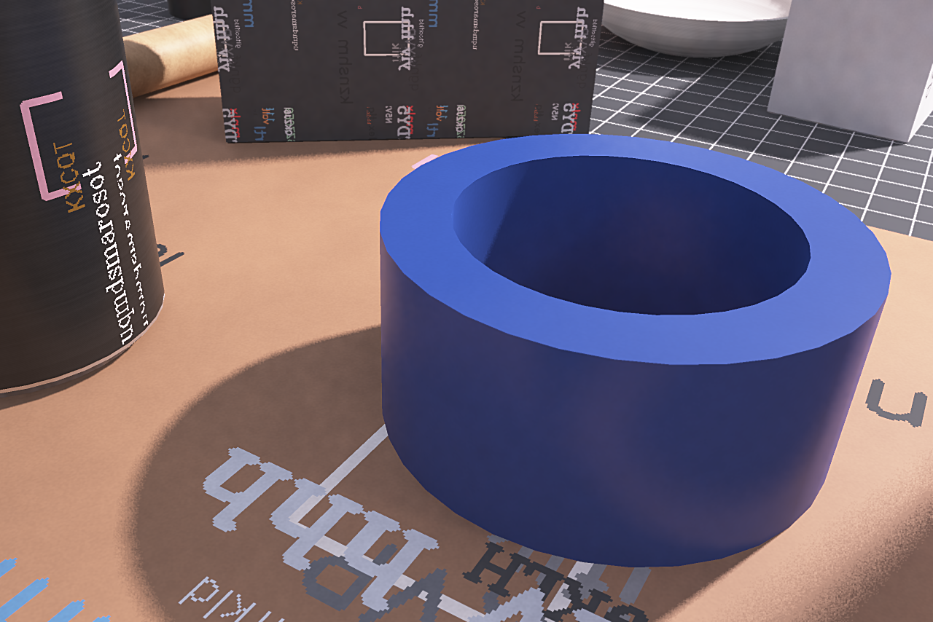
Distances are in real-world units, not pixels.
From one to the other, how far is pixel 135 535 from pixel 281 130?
0.210 meters

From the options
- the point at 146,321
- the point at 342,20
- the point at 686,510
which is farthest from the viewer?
the point at 342,20

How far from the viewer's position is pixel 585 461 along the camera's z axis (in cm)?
15.8

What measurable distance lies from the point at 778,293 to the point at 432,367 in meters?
0.087

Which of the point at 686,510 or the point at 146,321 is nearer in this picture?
the point at 686,510

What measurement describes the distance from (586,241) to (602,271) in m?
0.010

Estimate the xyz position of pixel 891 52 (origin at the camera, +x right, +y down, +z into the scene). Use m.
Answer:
(0.177, -0.108, 0.366)

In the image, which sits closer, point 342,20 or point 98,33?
point 98,33

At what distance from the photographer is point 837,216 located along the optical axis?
19.7 centimetres

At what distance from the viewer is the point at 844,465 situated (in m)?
0.198

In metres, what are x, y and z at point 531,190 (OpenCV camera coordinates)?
(0.016, -0.030, 0.223)

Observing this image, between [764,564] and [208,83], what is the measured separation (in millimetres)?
335

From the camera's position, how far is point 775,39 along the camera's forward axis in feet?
1.519

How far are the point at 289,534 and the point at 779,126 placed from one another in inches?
12.02

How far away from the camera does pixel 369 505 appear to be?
182 millimetres

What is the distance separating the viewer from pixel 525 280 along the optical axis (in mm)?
237

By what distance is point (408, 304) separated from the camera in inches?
6.67

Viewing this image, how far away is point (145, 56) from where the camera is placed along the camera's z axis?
376mm

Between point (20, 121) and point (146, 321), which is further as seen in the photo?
point (146, 321)

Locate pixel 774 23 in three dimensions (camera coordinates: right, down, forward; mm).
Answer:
(155, -145, 444)

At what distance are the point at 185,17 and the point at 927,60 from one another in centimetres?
38.4

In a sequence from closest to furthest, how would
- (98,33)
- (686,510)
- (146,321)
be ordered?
(686,510) → (98,33) → (146,321)

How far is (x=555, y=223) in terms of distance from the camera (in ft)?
0.758
